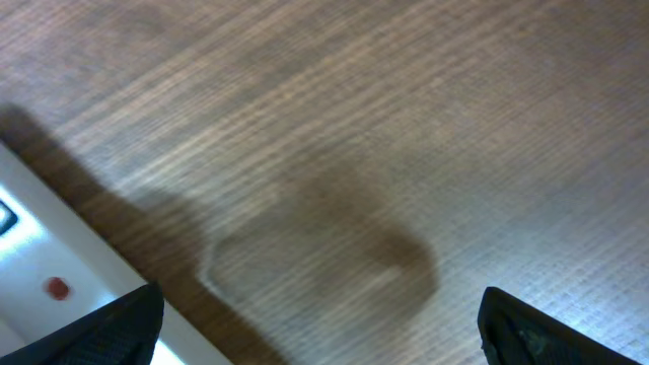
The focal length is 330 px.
Q: In three-dimensional space, how far apart are point x=148, y=205 and point x=497, y=279 in cm? No need to be exact.
A: ~12 cm
Q: Tell me how far into the scene point x=447, y=231 sits, measured from the camera. In cm, please. No need to be exact.
A: ~11 cm
Q: Estimate the true distance between point x=166, y=218 and point x=53, y=66. In cm, please. No need to be exact.
A: ~7 cm
Q: what is distance of point x=170, y=197 to the camera
In cm, please. No need to be exact.
A: ~12 cm
Q: Now find how far point x=170, y=197 is from point x=447, y=231. In cm, please. No need to be exact.
A: ~10 cm
